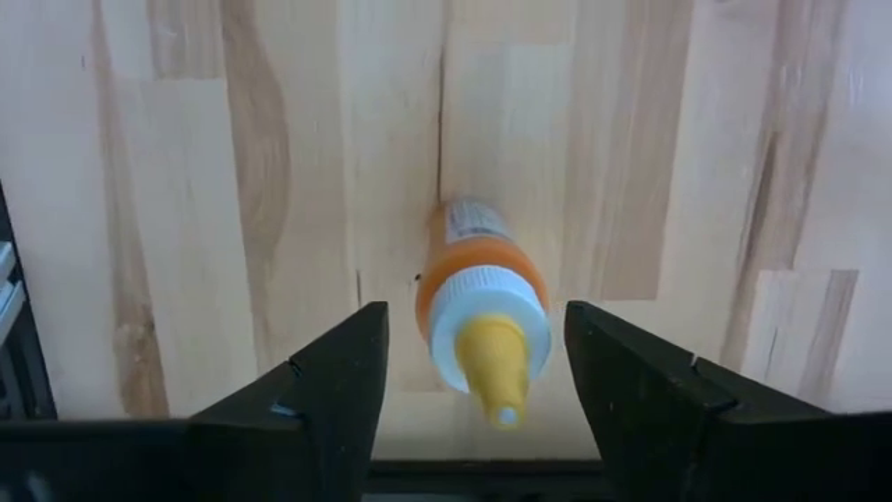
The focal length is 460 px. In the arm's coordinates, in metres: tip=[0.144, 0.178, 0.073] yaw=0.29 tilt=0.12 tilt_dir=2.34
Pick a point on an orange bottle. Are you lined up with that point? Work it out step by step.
Orange bottle: pixel (474, 301)
Spot straight below the gripper: (488, 326)
Error right in the image ≈ -0.003 m
Error up in the image ≈ 0.009 m
Image right, in the arm's axes = (cos(yaw), sin(yaw)) = (cos(0.29), sin(0.29)) = (0.958, 0.286)
Image up, in the arm's axes = (-sin(yaw), cos(yaw)) = (-0.286, 0.958)
Move = error right · image right + error up · image up = -0.003 · (0.958, 0.286) + 0.009 · (-0.286, 0.958) = (-0.005, 0.008) m
New position = tip + move = (0.144, 0.178) + (-0.005, 0.008) = (0.139, 0.186) m
Length of the move = √((-0.005)² + 0.008²) = 0.009 m
Lined up (within 0.02 m)? 0.009 < 0.02, so yes
